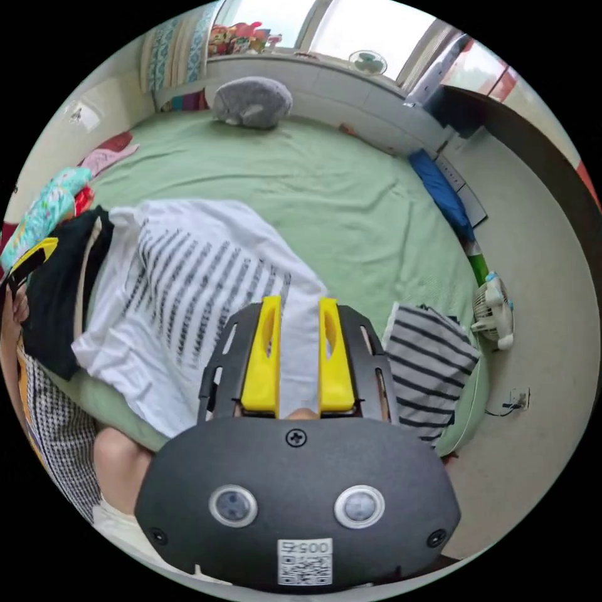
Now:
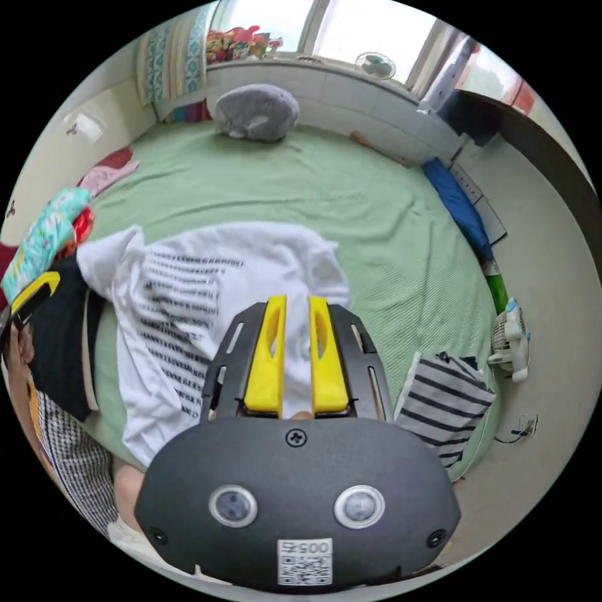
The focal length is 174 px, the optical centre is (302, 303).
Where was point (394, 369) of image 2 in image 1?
[374, 316]
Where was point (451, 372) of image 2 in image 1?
[431, 319]
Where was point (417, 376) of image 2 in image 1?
[396, 321]
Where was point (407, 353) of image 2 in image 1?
[386, 303]
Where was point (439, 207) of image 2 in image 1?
[421, 191]
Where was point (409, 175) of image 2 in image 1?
[393, 162]
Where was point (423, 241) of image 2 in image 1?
[402, 215]
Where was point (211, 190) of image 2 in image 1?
[208, 166]
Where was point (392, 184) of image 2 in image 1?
[376, 168]
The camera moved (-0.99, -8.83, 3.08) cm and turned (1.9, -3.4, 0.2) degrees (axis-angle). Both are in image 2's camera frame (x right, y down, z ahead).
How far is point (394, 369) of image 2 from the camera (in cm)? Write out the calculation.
Match in image 1: (374, 316)
Lens distortion: too large to triangulate
Estimated depth ≈ 28.4 cm
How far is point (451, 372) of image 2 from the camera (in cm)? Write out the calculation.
Match in image 1: (431, 319)
Lens distortion: too large to triangulate
Estimated depth ≈ 23.2 cm
